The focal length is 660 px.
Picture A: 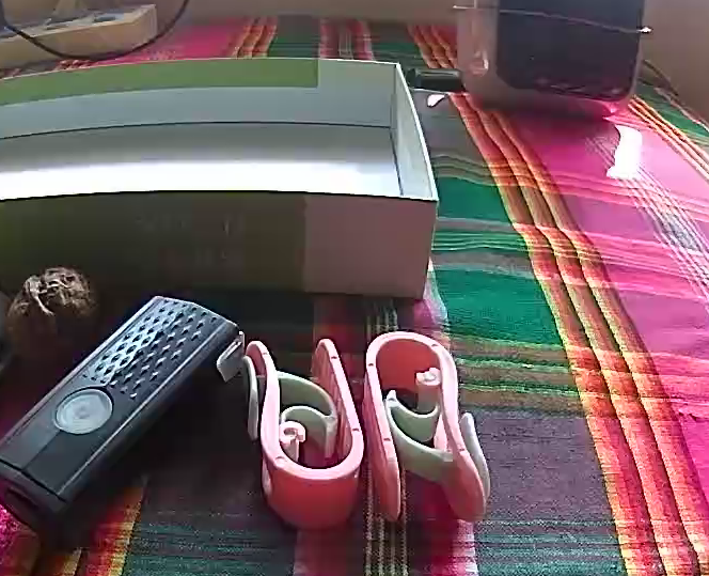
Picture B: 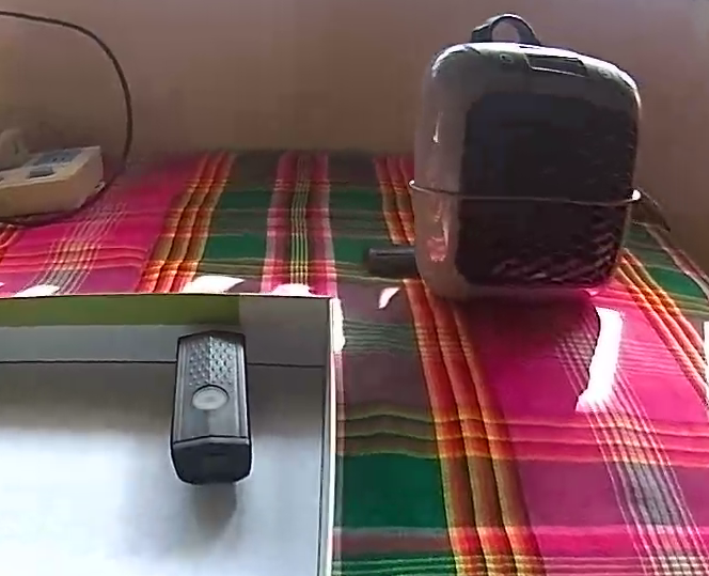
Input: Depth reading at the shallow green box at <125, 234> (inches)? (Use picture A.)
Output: roughly 7.4 inches
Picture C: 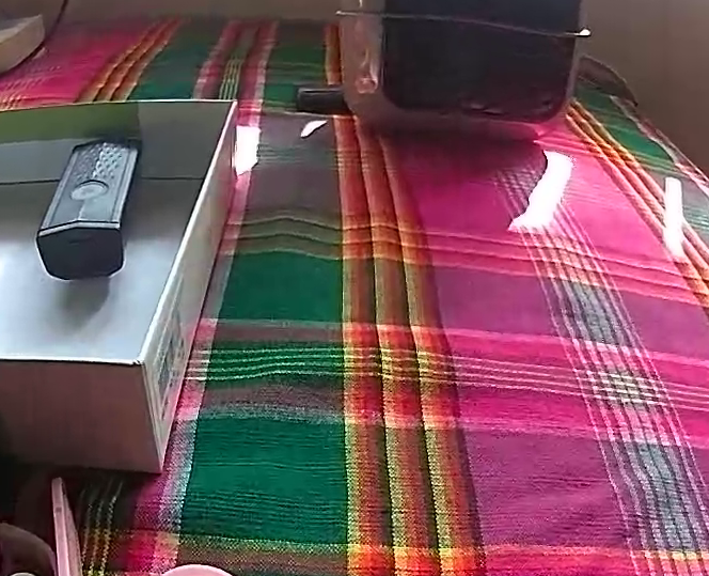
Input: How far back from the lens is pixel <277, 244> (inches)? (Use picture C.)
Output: roughly 8.9 inches
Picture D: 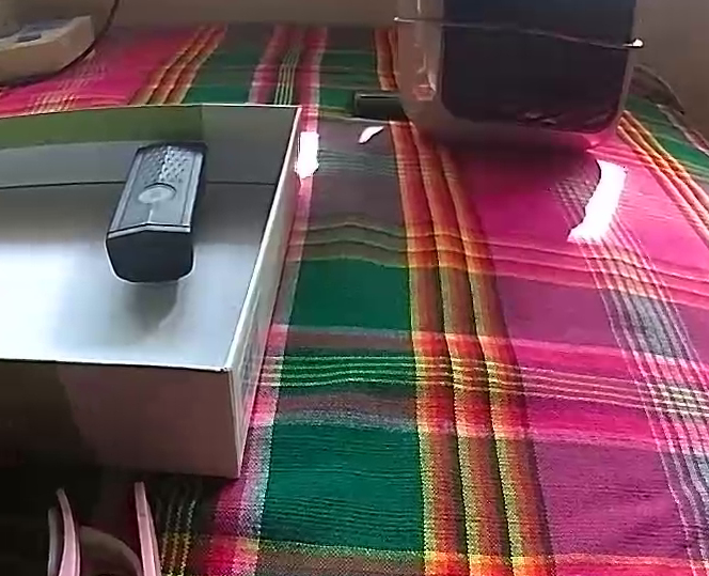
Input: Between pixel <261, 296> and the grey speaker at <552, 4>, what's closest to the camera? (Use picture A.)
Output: pixel <261, 296>
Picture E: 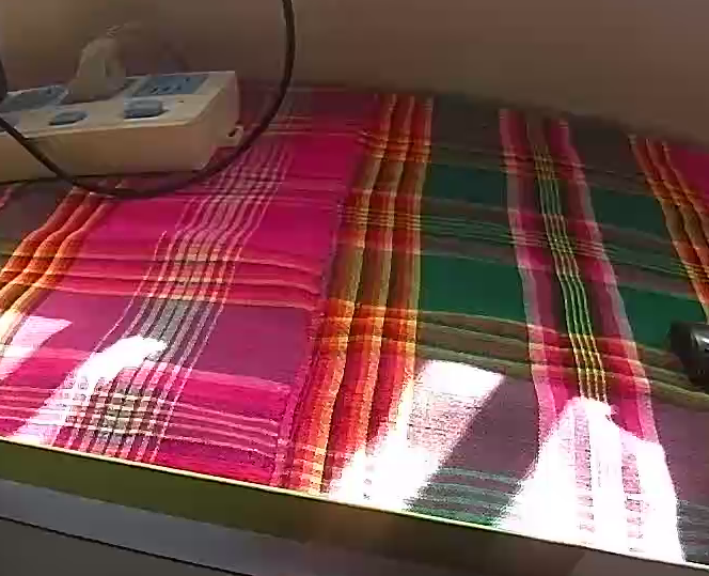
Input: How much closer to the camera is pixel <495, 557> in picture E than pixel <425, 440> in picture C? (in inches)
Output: 2.0 inches
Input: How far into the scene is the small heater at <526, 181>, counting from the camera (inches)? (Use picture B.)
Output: roughly 11.9 inches
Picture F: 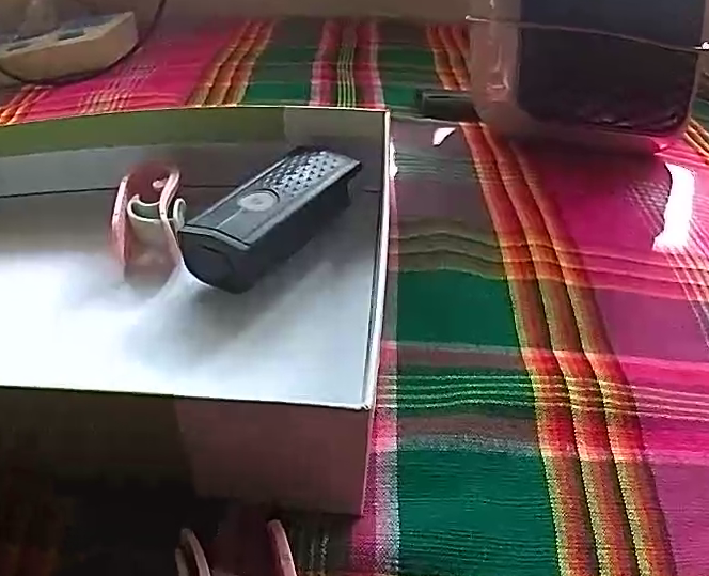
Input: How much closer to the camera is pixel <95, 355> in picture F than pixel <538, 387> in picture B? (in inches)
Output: 4.1 inches
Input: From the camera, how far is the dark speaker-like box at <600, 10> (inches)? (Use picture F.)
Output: roughly 10.2 inches
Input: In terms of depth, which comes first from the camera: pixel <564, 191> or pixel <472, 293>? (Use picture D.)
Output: pixel <472, 293>
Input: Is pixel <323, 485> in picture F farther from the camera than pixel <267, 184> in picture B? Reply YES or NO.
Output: NO
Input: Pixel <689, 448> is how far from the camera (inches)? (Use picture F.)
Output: roughly 6.3 inches
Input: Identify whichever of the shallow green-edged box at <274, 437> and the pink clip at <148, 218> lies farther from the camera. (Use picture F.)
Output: the pink clip
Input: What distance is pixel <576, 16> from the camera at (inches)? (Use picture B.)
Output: roughly 19.7 inches
